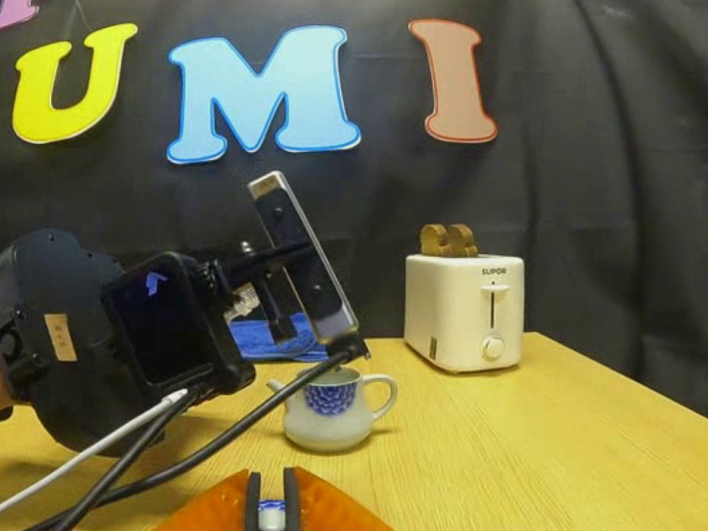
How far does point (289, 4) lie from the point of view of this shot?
72.9 cm
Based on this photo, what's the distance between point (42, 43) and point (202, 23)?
39.0 cm
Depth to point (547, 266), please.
79.0 cm
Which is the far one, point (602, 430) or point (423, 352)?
Point (423, 352)
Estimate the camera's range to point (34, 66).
65.5 cm
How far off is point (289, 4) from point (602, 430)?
93.9 cm
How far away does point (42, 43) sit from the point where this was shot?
66.1 cm
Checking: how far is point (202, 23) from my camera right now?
71.0 cm
